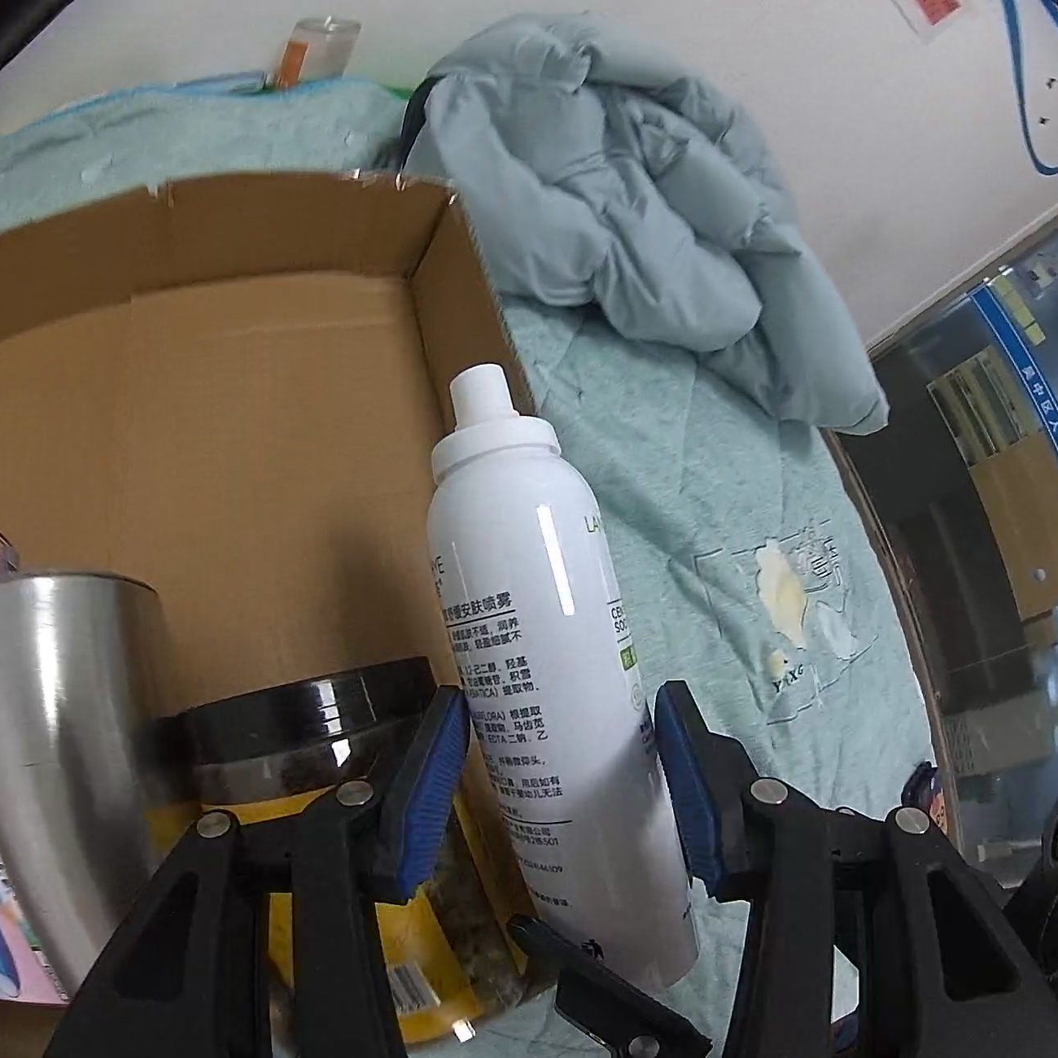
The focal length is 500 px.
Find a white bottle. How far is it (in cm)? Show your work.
Position in the image: (528, 592)
Edges: (469, 704), (635, 661)
Size in the image = √((635 − 469)² + (704 − 661)²) = 171 px
Real size ≈ 3.8 cm
Depth = focal length × real size / size in the image = 500 × 3.8 / 171 = 11.1 cm
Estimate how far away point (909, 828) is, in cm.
5.9
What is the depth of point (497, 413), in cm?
11.5
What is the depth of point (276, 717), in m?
0.105
